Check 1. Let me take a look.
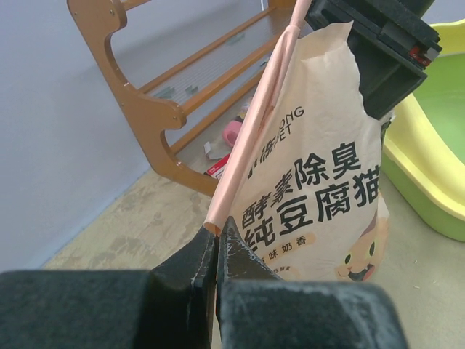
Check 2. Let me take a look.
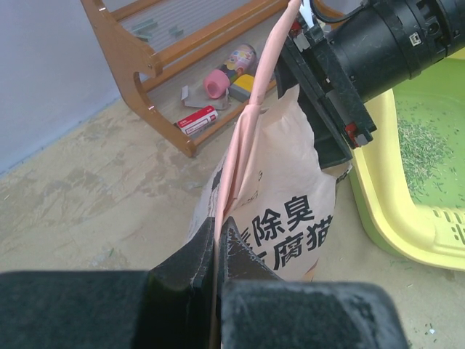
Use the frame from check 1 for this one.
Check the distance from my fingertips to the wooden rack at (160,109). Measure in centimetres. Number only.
29.6
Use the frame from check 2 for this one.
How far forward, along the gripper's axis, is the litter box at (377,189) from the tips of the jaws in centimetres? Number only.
13.2
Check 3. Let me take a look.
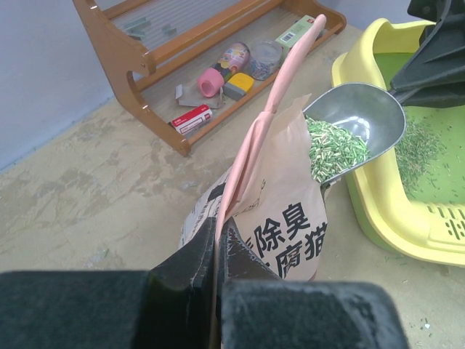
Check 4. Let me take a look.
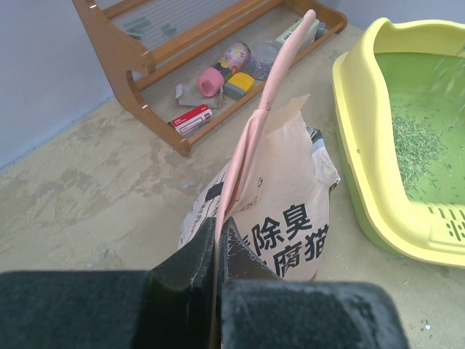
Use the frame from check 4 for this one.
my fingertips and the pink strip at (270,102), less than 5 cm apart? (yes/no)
No.
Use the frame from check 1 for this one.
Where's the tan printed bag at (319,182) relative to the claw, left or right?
right
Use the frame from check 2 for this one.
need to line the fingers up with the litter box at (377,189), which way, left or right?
right
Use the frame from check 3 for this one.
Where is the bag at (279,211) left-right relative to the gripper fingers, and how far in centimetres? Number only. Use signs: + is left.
-3.8
